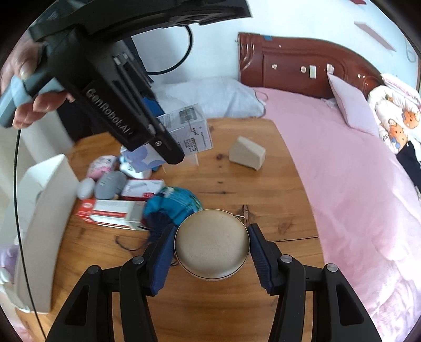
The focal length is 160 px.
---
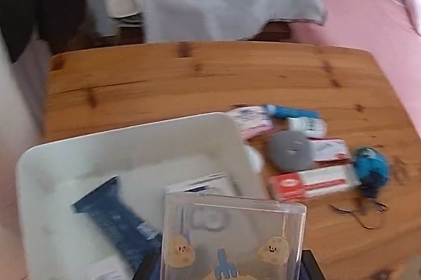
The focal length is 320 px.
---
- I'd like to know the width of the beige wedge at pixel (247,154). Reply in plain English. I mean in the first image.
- About 0.059 meters, judging by the image.
